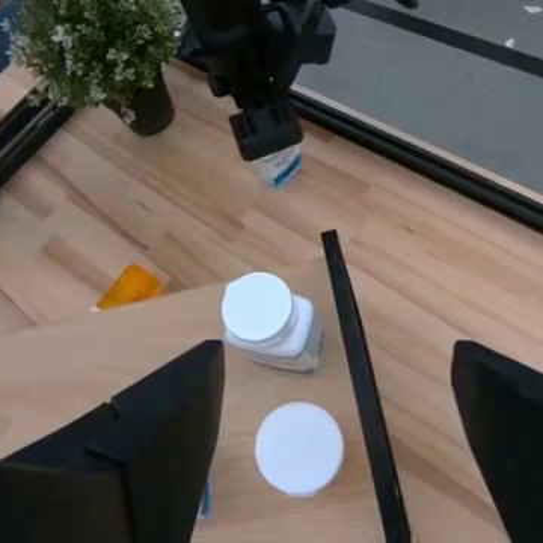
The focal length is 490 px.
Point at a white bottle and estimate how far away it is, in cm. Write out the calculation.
Pixel: (282, 168)
Opposite edges: (260, 176), (300, 161)
Apparent size = sqrt((300 - 260)**2 + (176 - 161)**2) = 43 px
Actual size ~ 4.9 cm
Distance = focal length * actual size / apparent size = 490 * 4.9 / 43 = 55.8 cm
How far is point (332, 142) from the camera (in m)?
0.59
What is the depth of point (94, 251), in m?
0.59
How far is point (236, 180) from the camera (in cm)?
59.1
